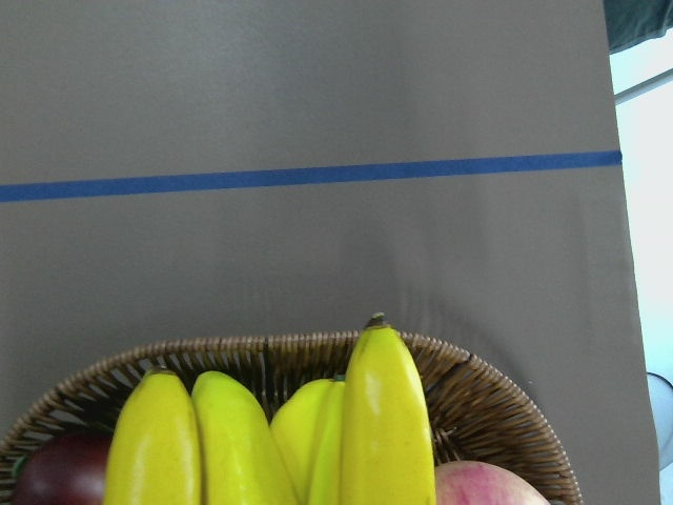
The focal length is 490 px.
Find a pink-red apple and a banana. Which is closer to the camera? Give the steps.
Pink-red apple: pixel (464, 483), depth ≈ 23.0 cm
Banana: pixel (155, 452), depth ≈ 20.0 cm
Comparison: 20.0 < 23.0
Closer: banana
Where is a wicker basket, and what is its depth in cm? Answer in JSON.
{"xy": [485, 420], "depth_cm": 27.4}
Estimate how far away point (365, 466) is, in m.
0.20
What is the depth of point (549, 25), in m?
0.32
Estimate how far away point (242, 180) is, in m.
0.30
